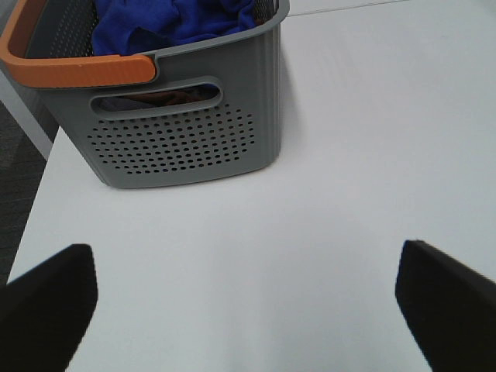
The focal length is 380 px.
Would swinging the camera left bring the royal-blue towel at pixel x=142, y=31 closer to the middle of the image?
Yes

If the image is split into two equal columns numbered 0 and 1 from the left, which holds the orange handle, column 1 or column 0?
Column 0

